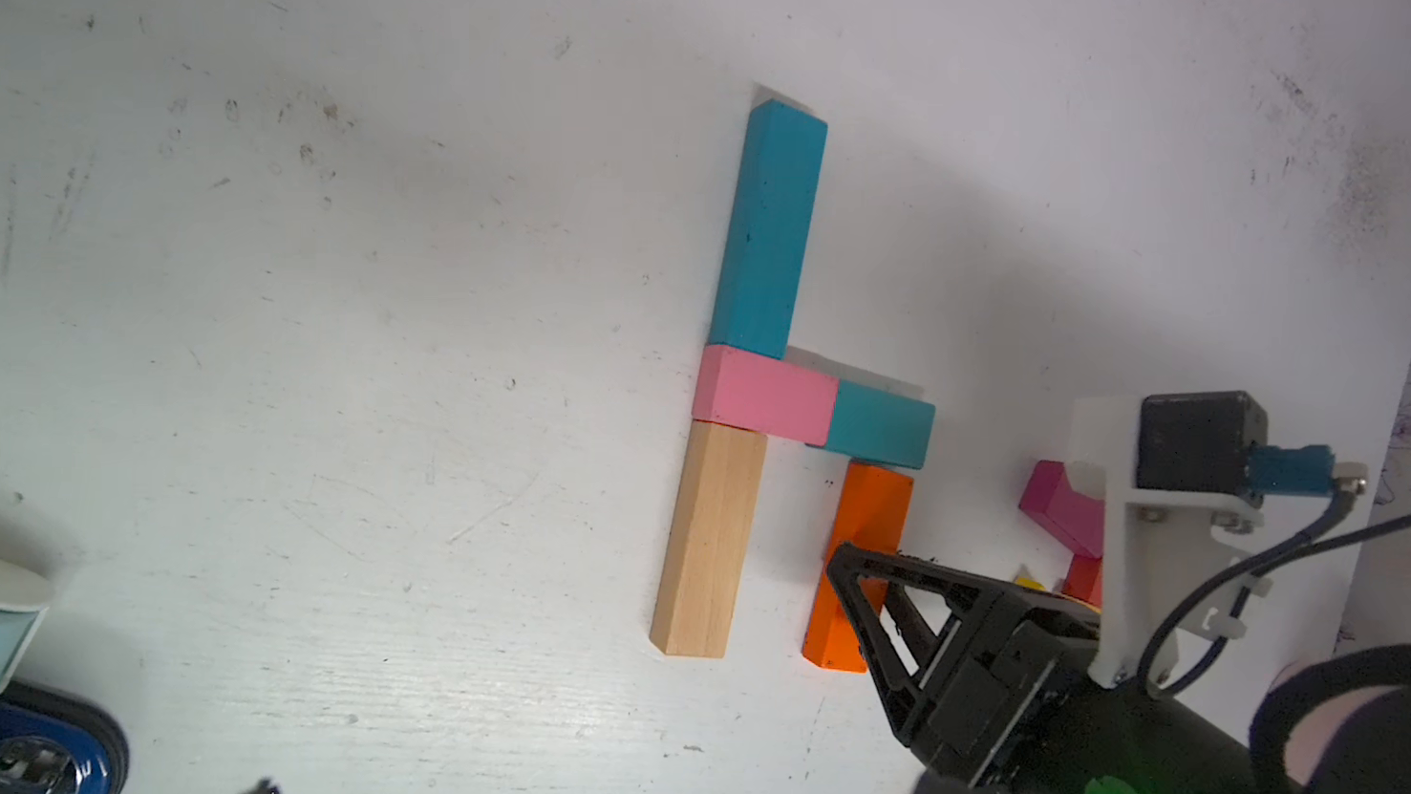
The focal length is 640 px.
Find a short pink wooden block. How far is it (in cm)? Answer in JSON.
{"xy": [758, 394], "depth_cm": 25.9}
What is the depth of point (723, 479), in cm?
26.0
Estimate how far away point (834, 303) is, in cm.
28.8
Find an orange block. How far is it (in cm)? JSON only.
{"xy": [873, 501], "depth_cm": 29.7}
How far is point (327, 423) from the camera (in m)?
0.212
